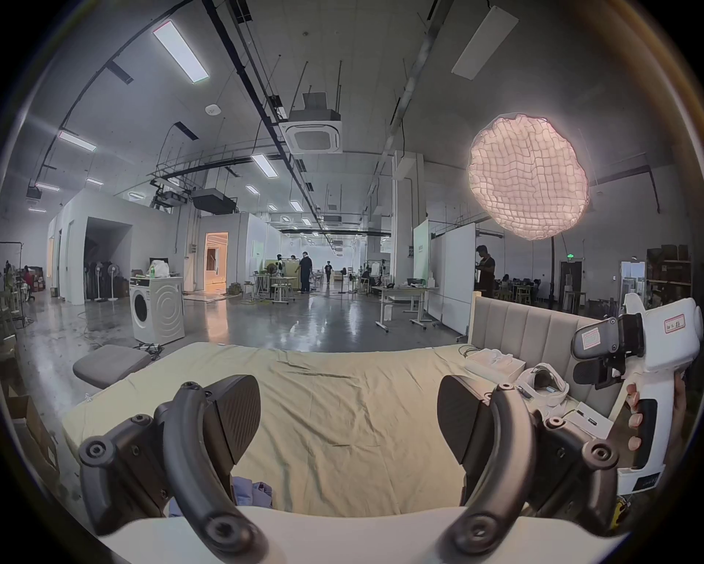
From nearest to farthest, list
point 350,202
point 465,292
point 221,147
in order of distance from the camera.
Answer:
point 465,292, point 221,147, point 350,202

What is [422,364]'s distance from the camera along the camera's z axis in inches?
42.02

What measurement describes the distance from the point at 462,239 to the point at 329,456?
343.5 centimetres

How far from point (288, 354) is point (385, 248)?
7.103 metres

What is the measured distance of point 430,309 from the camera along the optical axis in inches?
176.60

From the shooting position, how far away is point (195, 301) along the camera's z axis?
498.0 centimetres

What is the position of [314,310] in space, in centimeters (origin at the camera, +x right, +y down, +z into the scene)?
(-91.9, 68.2, 503.7)

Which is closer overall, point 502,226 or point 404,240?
point 502,226

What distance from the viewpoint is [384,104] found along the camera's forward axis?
388.0 cm

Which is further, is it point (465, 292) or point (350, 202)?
point (350, 202)

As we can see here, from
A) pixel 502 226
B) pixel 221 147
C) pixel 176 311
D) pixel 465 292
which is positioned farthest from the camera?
pixel 221 147

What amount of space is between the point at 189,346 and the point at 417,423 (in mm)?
1375

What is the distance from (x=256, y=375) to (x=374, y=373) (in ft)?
1.889

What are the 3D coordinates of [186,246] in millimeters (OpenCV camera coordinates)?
(-5907, -1288, 5861)

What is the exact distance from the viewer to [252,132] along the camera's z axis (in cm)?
444.7

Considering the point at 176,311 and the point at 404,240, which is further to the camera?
the point at 404,240

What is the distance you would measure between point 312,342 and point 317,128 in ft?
10.874

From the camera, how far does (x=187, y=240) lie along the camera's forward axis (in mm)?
5885

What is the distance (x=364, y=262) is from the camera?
303.06 inches

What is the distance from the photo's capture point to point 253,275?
21.680 feet

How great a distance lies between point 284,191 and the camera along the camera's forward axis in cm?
722.9

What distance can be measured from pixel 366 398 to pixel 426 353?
25.08 inches

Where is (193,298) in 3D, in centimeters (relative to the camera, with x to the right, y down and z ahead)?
(-488.5, 47.1, 521.0)
